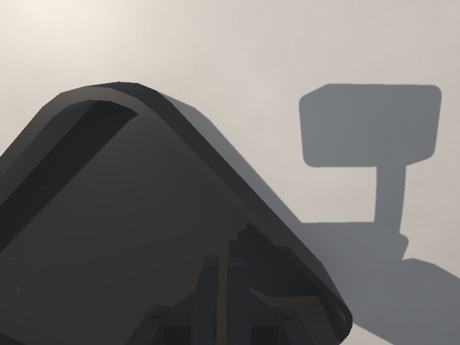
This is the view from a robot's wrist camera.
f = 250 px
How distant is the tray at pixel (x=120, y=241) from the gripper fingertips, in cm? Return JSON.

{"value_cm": 8.2}

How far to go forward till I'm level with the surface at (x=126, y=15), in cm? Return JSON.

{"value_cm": 4.9}

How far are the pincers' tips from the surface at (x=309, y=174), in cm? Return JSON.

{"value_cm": 7.8}

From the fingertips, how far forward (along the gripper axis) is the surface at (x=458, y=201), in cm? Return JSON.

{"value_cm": 6.1}

